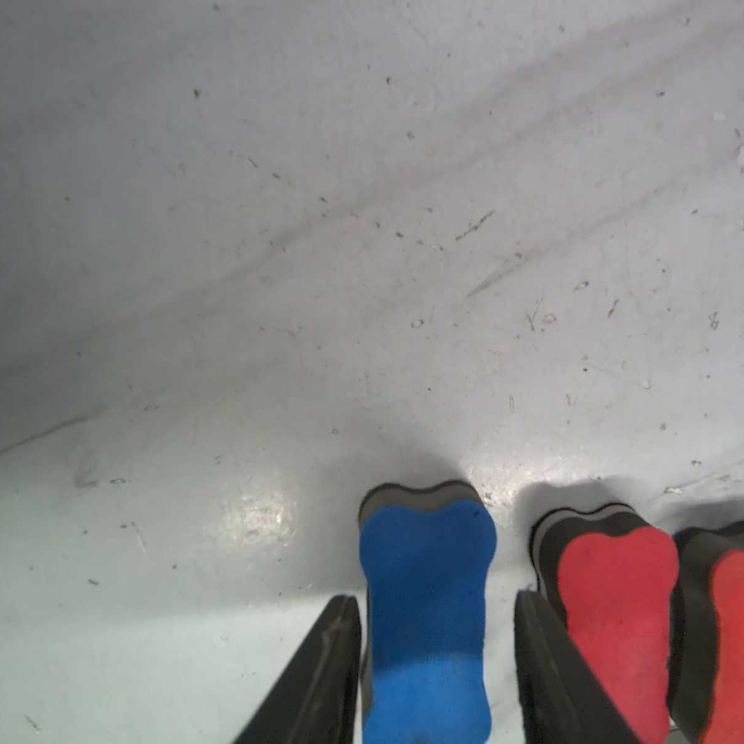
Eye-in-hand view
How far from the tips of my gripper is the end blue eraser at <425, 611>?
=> 0.006m
